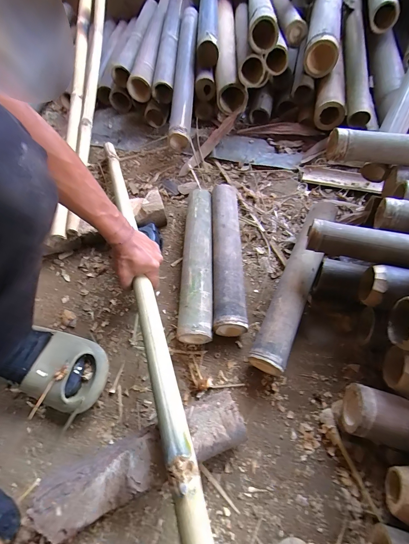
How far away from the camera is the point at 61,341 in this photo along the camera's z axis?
1.518 feet

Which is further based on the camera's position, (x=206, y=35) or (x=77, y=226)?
(x=206, y=35)

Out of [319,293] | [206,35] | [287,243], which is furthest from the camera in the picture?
[206,35]

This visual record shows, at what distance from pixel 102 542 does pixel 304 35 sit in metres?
1.10

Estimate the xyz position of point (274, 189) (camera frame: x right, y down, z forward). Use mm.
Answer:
(174, -203, 667)

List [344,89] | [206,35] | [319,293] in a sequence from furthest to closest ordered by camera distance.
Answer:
[206,35]
[344,89]
[319,293]

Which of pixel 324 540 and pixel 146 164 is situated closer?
pixel 324 540

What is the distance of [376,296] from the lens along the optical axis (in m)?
0.38

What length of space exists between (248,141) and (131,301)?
54.2 centimetres

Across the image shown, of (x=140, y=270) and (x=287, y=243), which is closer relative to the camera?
(x=140, y=270)

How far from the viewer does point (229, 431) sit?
35.2 centimetres

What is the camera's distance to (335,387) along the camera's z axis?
42.1 cm

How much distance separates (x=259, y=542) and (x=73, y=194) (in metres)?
0.53

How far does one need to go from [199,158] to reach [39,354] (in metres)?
0.59

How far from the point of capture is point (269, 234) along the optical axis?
0.59 m

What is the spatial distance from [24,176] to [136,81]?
713mm

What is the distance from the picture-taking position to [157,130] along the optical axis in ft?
2.65

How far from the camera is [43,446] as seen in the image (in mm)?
415

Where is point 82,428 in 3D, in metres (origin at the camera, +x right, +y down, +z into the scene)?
(-0.190, 0.245, 0.423)

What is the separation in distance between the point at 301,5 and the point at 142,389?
122.5 cm

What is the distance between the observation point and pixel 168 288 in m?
0.55

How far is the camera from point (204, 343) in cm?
46.5

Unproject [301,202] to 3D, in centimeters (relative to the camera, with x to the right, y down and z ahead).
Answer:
(22.7, -16.1, 62.7)
